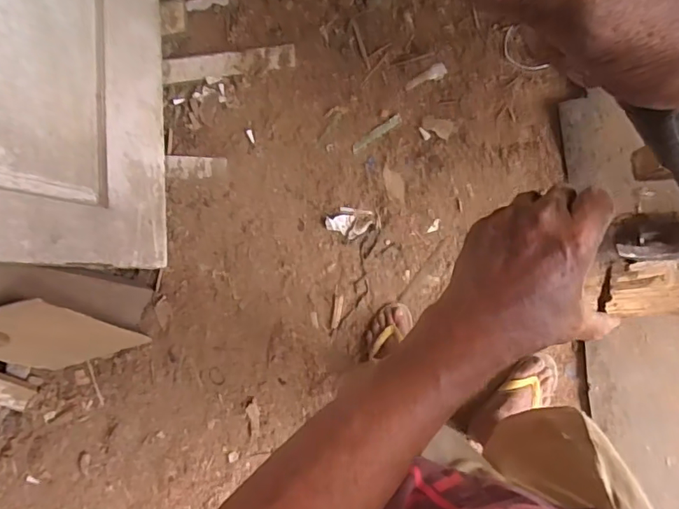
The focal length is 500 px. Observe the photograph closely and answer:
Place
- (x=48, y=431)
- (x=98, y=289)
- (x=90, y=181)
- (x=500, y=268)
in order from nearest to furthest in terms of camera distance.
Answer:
(x=500, y=268) < (x=90, y=181) < (x=98, y=289) < (x=48, y=431)

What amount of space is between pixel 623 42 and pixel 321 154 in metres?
1.123

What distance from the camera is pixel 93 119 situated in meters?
1.107

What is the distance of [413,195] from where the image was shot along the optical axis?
47.21 inches

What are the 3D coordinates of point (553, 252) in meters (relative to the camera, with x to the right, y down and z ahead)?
(0.135, -0.001, 0.319)

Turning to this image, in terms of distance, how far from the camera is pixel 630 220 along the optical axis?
1.113 ft

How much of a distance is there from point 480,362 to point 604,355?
0.946 meters

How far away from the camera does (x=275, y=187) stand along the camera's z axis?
1273 mm

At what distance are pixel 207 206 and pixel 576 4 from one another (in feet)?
4.015

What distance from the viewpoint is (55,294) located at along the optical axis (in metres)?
1.136

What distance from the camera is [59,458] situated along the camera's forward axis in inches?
52.77

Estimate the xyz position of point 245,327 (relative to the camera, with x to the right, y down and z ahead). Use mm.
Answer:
(-240, 185, 1279)

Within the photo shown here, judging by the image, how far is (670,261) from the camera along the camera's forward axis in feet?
1.105

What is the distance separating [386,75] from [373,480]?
107.8 cm

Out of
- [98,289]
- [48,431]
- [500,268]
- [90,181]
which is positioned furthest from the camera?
[48,431]

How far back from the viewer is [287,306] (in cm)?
125.6

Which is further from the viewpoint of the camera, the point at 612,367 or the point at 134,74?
the point at 134,74

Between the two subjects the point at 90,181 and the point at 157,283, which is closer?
the point at 90,181

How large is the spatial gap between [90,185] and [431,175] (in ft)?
2.503

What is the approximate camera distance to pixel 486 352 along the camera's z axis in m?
0.306

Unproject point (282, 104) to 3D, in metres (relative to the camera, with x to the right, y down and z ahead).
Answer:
(-0.145, -0.379, 1.271)

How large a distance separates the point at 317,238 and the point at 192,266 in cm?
33.6

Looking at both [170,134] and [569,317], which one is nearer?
[569,317]
